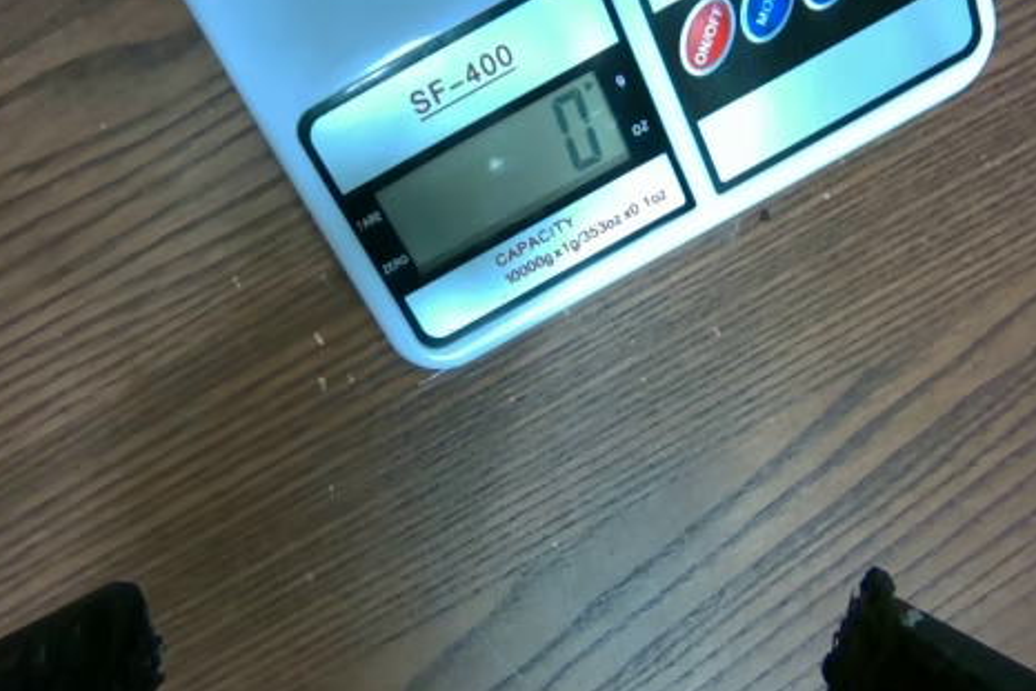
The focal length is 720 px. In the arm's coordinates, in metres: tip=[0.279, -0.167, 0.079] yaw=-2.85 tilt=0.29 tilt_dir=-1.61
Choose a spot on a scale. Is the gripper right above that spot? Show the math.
Scale: at (530, 121)
Going straight down, the gripper lands at: (472, 440)
Offset right in the image ≈ 0.010 m
Offset up in the image ≈ 0.073 m
Image right, in the arm's axes = (cos(yaw), sin(yaw)) = (cos(-2.85), sin(-2.85)) = (-0.958, -0.287)
Image up, in the arm's axes = (-sin(yaw), cos(yaw)) = (0.287, -0.958)
Move = offset right × image right + offset up × image up = 0.010 × (-0.958, -0.287) + 0.073 × (0.287, -0.958) = (0.011, -0.073) m
Target = tip + move = (0.279, -0.167) + (0.011, -0.073) = (0.290, -0.240) m
Length of the move = √(0.011² + (-0.073)²) = 0.074 m
Lined up (within 0.02 m)? 0.074 ≥ 0.02, so no
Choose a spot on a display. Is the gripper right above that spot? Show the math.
Display: at (499, 176)
Going straight down, the gripper lands at: (472, 440)
Offset right in the image ≈ 0.004 m
Offset up in the image ≈ 0.062 m
Image right, in the arm's axes = (cos(yaw), sin(yaw)) = (cos(-2.85), sin(-2.85)) = (-0.958, -0.287)
Image up, in the arm's axes = (-sin(yaw), cos(yaw)) = (0.287, -0.958)
Move = offset right × image right + offset up × image up = 0.004 × (-0.958, -0.287) + 0.062 × (0.287, -0.958) = (0.014, -0.061) m
Target = tip + move = (0.279, -0.167) + (0.014, -0.061) = (0.293, -0.228) m
Length of the move = √(0.014² + (-0.061)²) = 0.063 m
Lined up (within 0.02 m)? 0.063 ≥ 0.02, so no
